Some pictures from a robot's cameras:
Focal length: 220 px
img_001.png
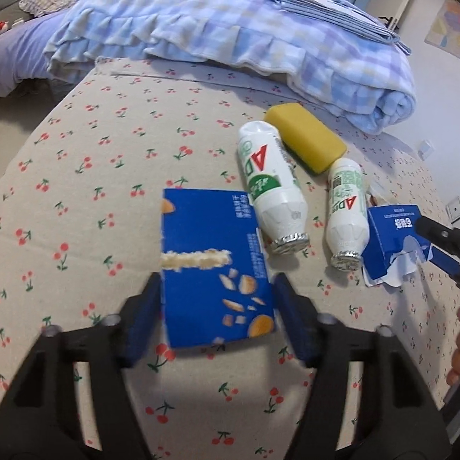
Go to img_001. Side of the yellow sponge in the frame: right.
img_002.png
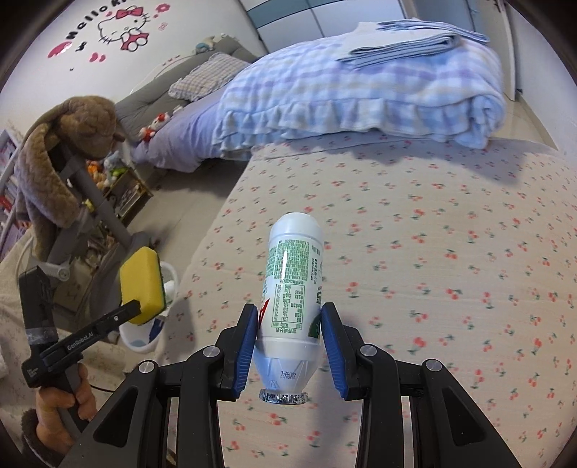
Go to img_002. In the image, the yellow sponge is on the left.
